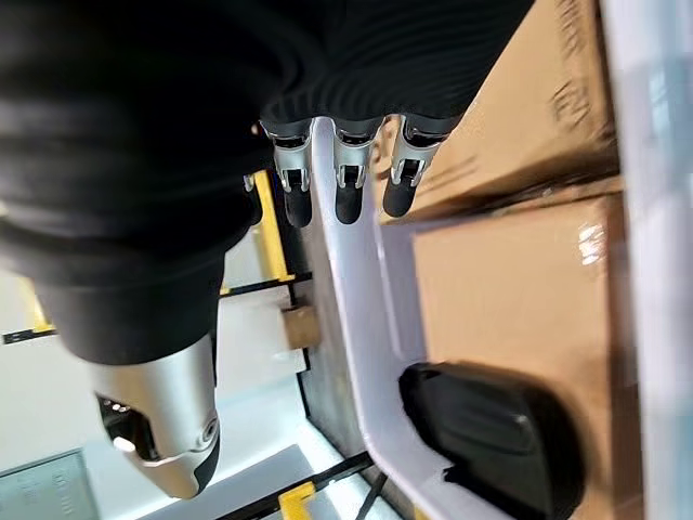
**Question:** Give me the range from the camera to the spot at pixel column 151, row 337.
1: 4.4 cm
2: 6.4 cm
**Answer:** 2

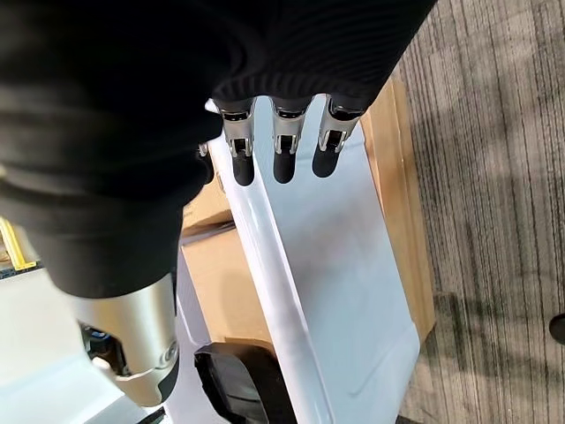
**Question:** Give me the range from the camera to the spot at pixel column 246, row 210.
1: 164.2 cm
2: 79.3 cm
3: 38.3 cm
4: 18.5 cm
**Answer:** 4

